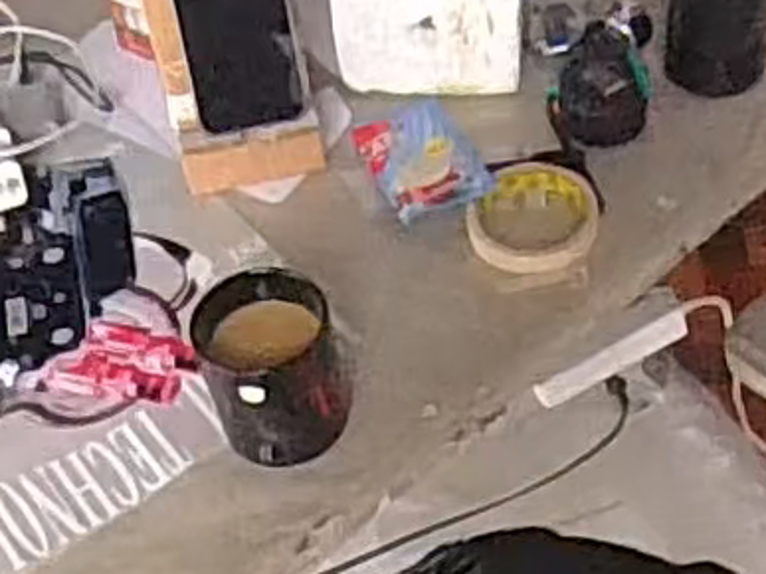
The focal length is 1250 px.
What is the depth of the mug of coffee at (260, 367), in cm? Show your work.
Edge pixels: (240, 271), (305, 464)
Physical size: about 12.7 cm
Apparent size = sqrt((305 - 240)^2 + (464 - 271)^2) = 204 px
Depth = focal length * physical size / apparent size = 1250 * 12.7 / 204 = 77.8 cm
